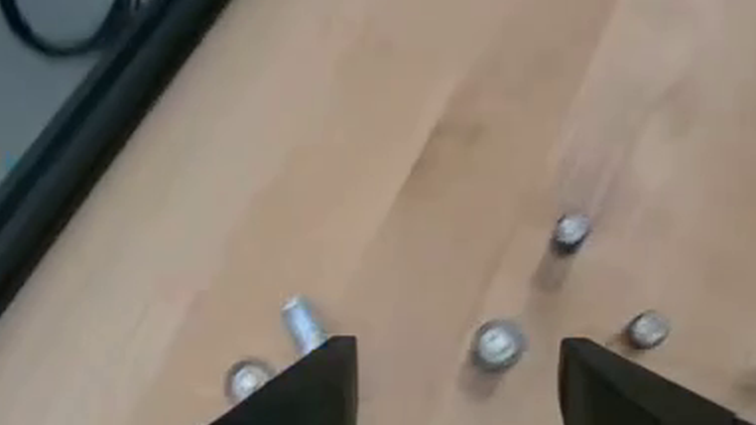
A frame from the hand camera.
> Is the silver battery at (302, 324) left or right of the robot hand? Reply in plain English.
The silver battery at (302, 324) is positioned to the gripper's left.
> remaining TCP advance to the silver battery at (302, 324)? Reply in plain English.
The gripper's remaining advance to be level with the silver battery at (302, 324) is 4.2 in.
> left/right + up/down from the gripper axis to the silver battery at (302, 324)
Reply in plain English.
In the tool frame, pointing the fingers straight at the silver battery at (302, 324) calls for a shift of 1.9 in to the left and 1.8 in down.
